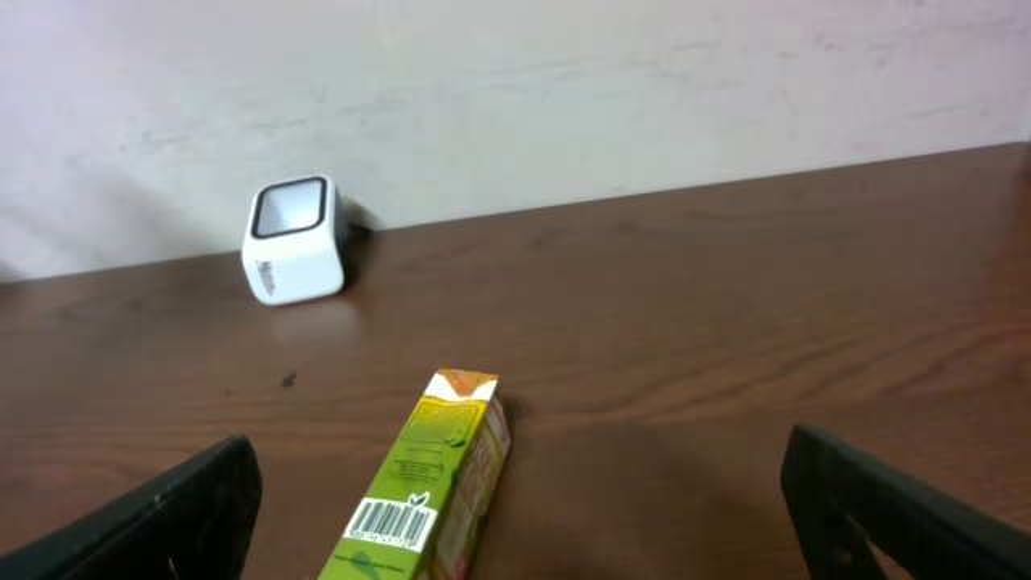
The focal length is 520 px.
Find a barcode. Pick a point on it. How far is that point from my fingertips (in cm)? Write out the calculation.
Where the fingertips would meet: at (509, 480), depth ~ 9.5 cm
Barcode: at (389, 522), depth ~ 21.8 cm
Forward = object depth - fingertip depth = 21.8 - 9.5 = 12.3 cm
Right of the fingertips ~ -5.1 cm
Down from the fingertips ~ 6.3 cm
Distance = sqrt(forward**2 + right**2 + down**2) = sqrt(12.3**2 + (-5.1)**2 + 6.3**2) = 14.7 cm
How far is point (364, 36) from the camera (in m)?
0.524
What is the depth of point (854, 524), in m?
0.076
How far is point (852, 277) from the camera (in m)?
0.410
